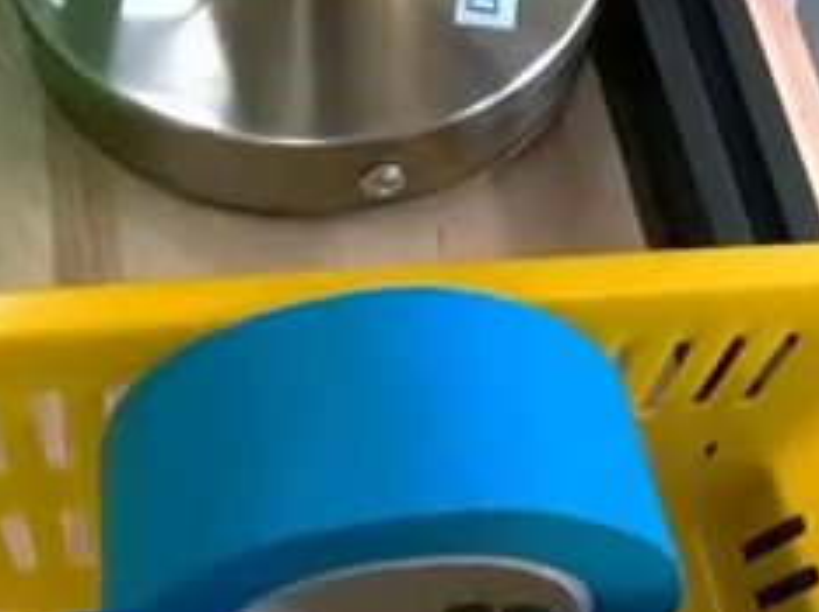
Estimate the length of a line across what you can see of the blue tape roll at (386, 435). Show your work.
True size ≈ 5.0 cm
Edges: (102, 529), (643, 456)
Apparent size = √((643 - 102)² + (529 - 456)²) = 546 px
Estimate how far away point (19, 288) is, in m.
0.166
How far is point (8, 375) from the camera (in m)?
0.108
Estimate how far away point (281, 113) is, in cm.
16.3
